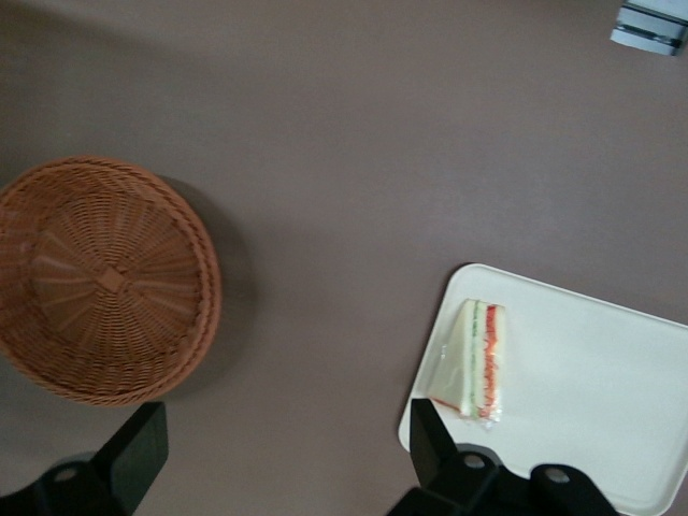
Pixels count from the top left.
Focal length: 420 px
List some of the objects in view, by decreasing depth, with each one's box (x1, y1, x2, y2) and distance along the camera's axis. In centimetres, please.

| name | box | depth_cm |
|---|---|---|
| white tray | [399, 264, 688, 516] | 53.4 |
| brown wicker basket | [0, 157, 220, 405] | 51.7 |
| wrapped sandwich | [428, 300, 505, 426] | 45.8 |

